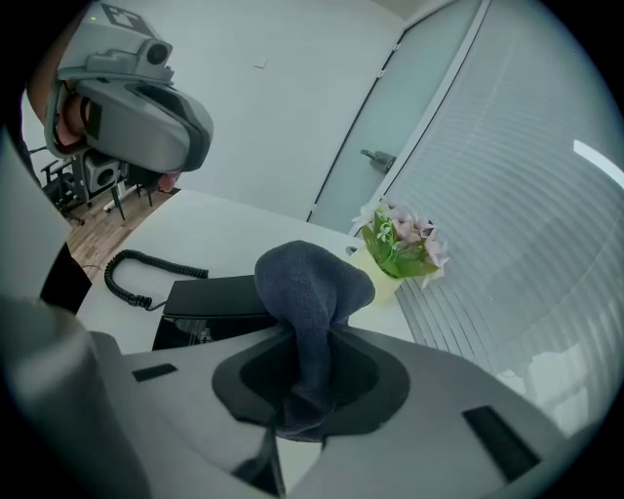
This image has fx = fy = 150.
Prompt: Estimate depth: the dark blue cloth at pixel [310, 287]. (Unit: cm) Format: JSON
Response: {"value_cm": 9.8}

Prompt: Can you tell how much farther the camera is from point [246, 152] than from point [213, 254]? (Unit: cm) Format: JSON
Response: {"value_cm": 92.8}

Prompt: I'd like the distance from the camera to point [256, 130]. (Unit: cm) Format: JSON
Response: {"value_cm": 103.7}

Prompt: For point [404, 244] and point [221, 157], which is farther from the camera? Format: JSON
Response: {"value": "point [221, 157]"}

